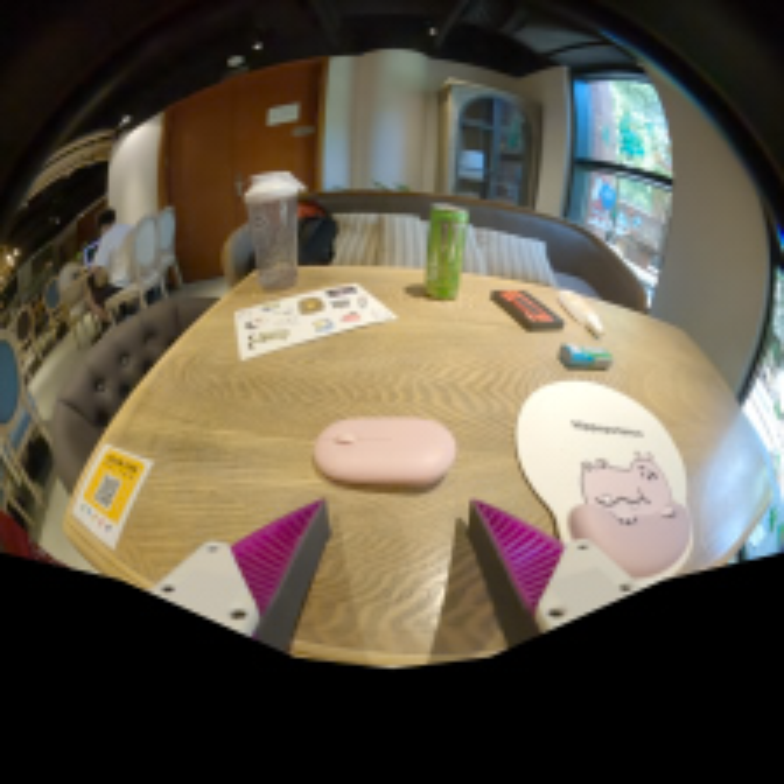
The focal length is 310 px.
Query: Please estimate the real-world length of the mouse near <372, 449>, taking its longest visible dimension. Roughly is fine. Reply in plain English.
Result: Tip to tip, the mouse near <372, 449> measures about 102 millimeters.
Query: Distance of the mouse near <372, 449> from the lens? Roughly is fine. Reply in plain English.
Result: The estimated depth of the mouse near <372, 449> from the camera is 221 millimeters.
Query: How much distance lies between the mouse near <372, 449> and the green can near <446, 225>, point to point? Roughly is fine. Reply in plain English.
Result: Straight-line distance, the mouse near <372, 449> to the green can near <446, 225>: 344 millimeters.
